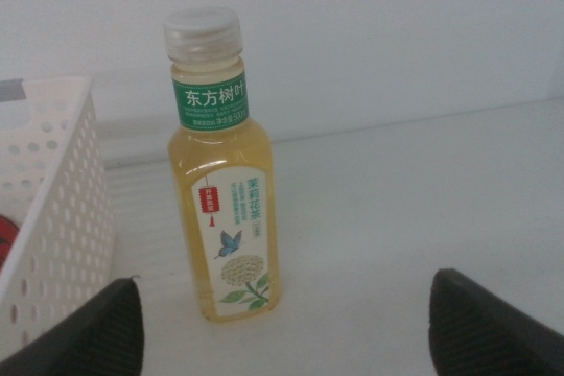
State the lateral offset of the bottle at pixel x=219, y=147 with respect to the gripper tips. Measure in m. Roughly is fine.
Left by 0.03 m

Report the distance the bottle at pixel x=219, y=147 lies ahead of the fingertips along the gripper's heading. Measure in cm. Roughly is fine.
15 cm

